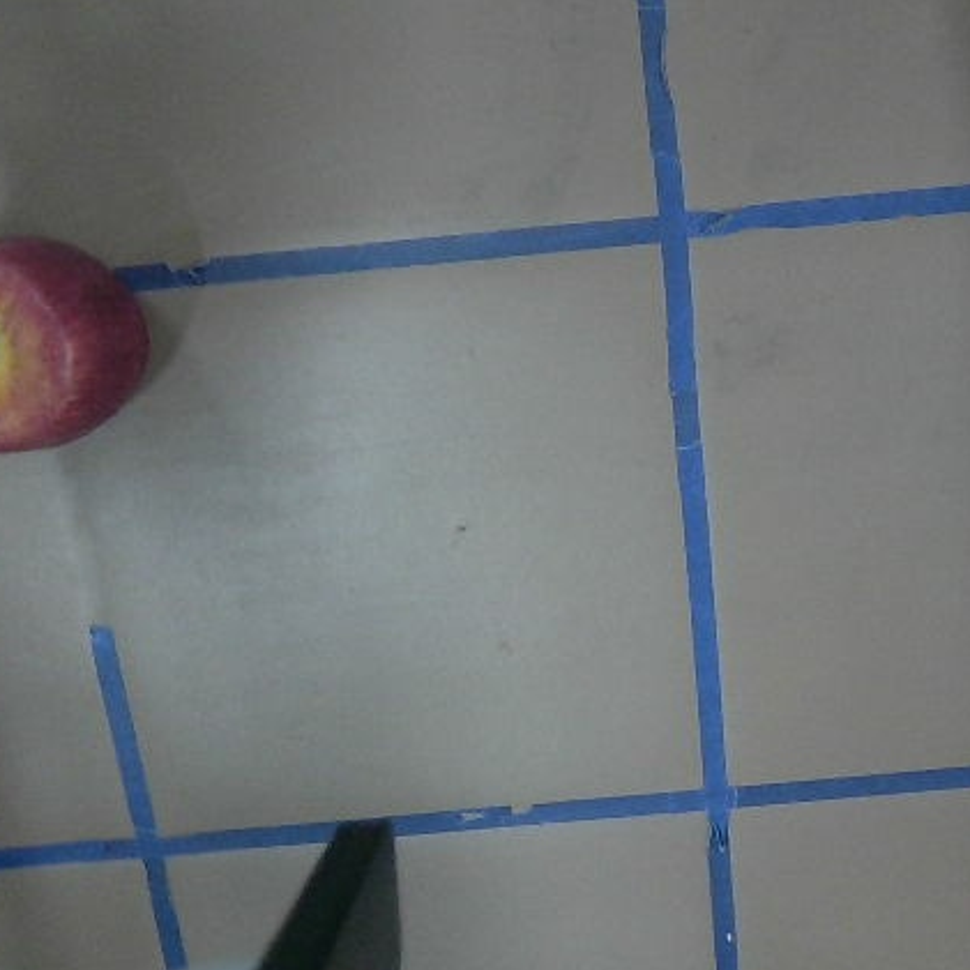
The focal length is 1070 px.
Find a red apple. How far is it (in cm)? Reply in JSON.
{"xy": [19, 337], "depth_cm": 34.4}
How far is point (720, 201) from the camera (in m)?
0.39
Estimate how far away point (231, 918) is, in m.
0.47
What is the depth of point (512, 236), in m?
0.40
